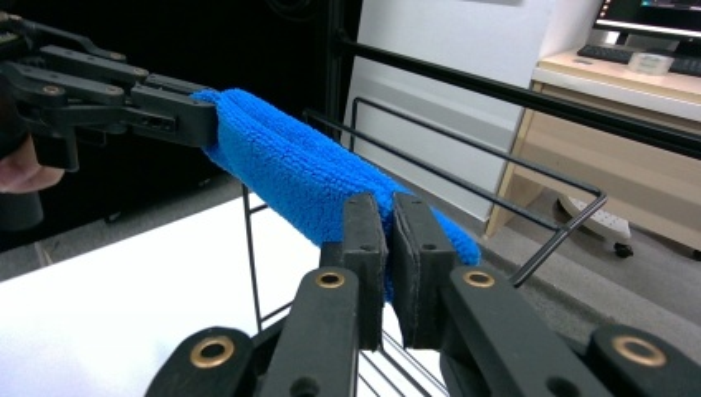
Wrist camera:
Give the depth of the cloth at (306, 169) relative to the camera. It's about 0.4 feet away.
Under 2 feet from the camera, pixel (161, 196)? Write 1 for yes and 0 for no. 0
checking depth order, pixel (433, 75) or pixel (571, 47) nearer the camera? That's pixel (433, 75).
